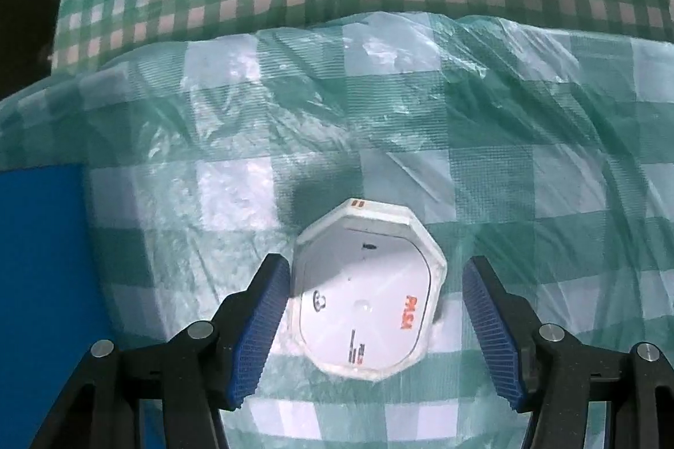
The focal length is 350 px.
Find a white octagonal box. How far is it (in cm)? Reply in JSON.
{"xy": [370, 290], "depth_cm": 11.5}
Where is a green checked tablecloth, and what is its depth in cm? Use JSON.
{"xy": [562, 204], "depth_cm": 13.1}
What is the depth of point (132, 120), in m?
0.132
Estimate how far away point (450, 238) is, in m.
0.134
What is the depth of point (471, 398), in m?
0.142
